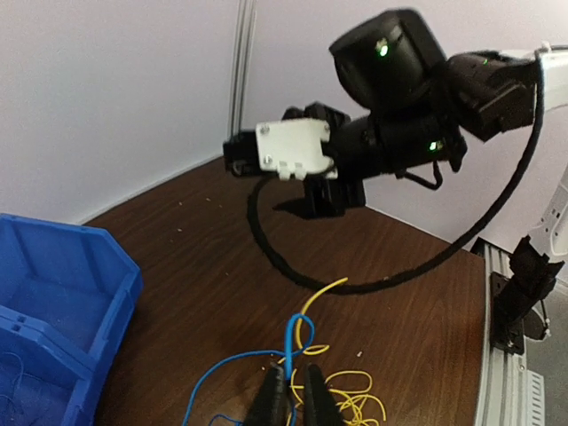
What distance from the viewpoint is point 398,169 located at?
240 mm

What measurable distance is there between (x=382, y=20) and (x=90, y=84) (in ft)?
1.625

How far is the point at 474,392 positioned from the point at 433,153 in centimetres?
32.9

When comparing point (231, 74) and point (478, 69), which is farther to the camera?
point (231, 74)

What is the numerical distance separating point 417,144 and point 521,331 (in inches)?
16.69

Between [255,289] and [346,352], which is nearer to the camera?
[346,352]

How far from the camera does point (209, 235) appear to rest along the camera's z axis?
1.665 feet

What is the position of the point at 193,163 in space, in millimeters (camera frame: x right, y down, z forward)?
(-250, -149, 728)

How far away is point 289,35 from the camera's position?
2.052 feet

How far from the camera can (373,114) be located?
23.1cm

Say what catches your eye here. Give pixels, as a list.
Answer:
- blue cable (288, 344)
- yellow cable (359, 404)

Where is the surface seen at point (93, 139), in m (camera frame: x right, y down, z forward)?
(-0.372, -0.155, 0.464)

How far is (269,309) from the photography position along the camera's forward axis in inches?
15.64

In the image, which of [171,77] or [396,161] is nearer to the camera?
[396,161]

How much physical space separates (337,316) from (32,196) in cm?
54.6

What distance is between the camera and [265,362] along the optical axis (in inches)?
12.96

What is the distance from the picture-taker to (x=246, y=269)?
1.490 ft

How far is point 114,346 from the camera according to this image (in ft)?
0.892
